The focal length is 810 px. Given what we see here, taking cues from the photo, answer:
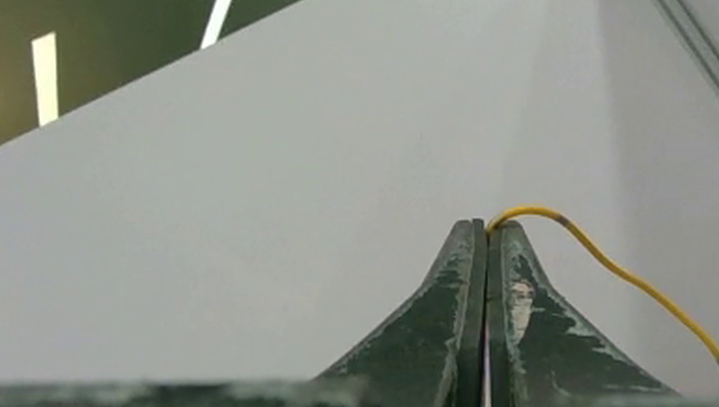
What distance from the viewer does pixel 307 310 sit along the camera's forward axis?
0.801m

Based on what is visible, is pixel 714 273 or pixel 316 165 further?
pixel 714 273

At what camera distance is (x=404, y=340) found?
0.093 metres

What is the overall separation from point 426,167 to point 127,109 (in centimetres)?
30.1

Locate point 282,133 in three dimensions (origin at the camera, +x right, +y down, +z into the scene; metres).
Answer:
(-0.074, -0.072, 0.841)

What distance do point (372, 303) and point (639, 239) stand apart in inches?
13.32

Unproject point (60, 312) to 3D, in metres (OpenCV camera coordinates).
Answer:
(-0.248, 0.090, 0.747)

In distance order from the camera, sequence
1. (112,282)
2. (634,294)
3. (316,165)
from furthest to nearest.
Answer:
(634,294) → (316,165) → (112,282)

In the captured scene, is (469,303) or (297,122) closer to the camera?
(469,303)

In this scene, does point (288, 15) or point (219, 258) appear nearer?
point (219, 258)

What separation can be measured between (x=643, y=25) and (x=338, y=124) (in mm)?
452

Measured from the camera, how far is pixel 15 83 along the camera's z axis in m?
3.442

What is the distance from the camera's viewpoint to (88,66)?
142.29 inches

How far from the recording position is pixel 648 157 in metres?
0.962

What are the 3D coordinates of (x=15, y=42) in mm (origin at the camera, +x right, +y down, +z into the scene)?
(-1282, -623, 3274)

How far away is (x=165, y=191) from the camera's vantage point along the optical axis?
2.610 ft

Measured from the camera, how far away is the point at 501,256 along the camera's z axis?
0.410ft

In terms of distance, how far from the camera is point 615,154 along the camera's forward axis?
94.8 cm

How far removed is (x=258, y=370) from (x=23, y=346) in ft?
0.631

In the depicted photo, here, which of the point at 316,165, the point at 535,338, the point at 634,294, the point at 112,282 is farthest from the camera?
the point at 634,294

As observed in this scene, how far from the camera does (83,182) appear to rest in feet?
2.560

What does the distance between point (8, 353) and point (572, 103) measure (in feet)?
2.069
